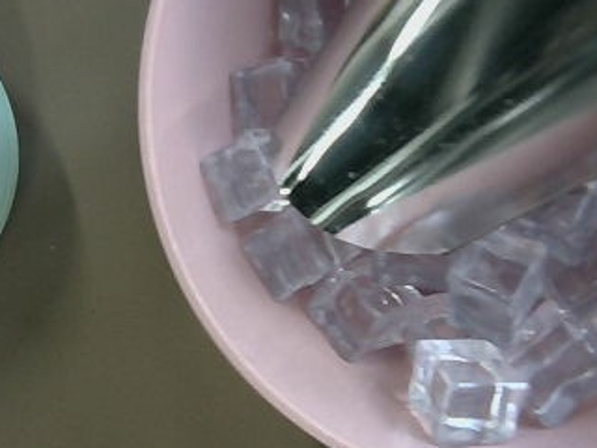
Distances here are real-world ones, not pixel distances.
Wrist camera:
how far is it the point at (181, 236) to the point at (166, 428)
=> approximately 12.3 cm
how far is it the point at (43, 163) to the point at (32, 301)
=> approximately 5.6 cm
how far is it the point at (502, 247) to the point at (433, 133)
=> approximately 4.6 cm
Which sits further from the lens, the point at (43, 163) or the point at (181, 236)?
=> the point at (43, 163)
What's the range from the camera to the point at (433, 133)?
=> approximately 20.5 cm
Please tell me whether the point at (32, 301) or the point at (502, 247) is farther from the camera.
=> the point at (32, 301)
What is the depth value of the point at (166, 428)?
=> approximately 32.2 cm
